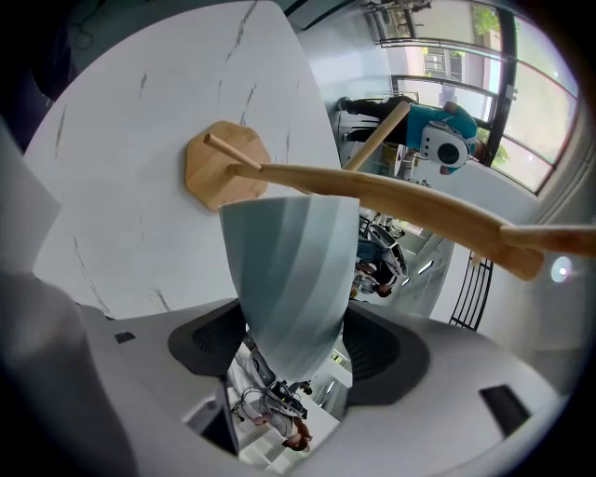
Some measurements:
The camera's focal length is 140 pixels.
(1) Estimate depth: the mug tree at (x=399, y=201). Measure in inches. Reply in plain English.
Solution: The mug tree at (x=399, y=201) has a depth from the camera of 2.7 inches.
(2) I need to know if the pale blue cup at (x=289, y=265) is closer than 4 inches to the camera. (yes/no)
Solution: Yes
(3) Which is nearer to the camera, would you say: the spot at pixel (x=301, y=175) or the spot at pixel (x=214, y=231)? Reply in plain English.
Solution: Comparing the spot at pixel (x=301, y=175) with the spot at pixel (x=214, y=231), the nearer to the camera is the spot at pixel (x=301, y=175).
